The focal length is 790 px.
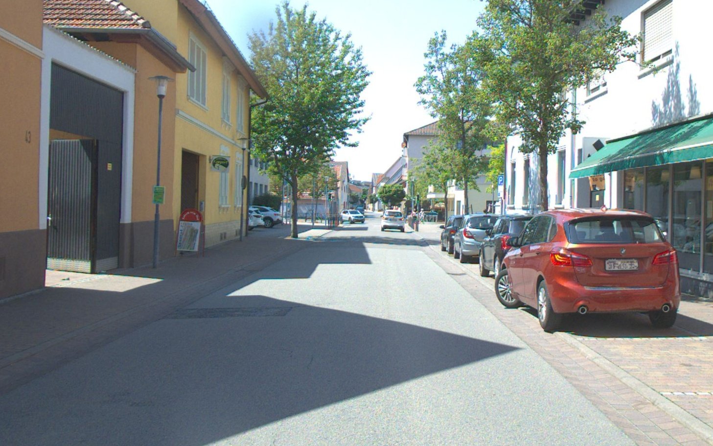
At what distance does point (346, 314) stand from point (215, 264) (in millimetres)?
9899

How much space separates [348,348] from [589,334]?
3230mm

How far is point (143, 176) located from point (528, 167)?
15949 mm

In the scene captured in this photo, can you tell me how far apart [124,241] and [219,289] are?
5.95 m

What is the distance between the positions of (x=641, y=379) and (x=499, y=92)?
8.55m

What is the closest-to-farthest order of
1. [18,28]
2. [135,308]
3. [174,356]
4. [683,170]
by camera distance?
[174,356] < [135,308] < [18,28] < [683,170]

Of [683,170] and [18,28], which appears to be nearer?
[18,28]

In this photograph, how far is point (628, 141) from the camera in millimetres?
17682

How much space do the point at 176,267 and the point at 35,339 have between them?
1002 cm

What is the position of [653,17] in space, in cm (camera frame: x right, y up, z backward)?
(681, 450, -1764)

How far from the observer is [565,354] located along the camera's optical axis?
8138 millimetres

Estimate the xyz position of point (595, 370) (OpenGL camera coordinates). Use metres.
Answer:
(2.26, -1.33, -7.38)

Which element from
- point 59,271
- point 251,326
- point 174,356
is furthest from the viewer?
point 59,271

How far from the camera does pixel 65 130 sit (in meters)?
18.2

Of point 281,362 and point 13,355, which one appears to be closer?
point 281,362

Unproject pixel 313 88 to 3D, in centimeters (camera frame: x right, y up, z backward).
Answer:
(-211, 634, -3906)

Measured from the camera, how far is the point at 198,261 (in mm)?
20336

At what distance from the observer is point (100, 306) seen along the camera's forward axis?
440 inches

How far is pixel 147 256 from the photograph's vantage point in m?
20.8

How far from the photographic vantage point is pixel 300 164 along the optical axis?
42.1 meters

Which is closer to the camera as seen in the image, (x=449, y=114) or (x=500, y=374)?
(x=500, y=374)

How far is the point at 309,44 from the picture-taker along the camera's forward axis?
4225 cm

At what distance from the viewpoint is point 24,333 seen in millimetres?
8696
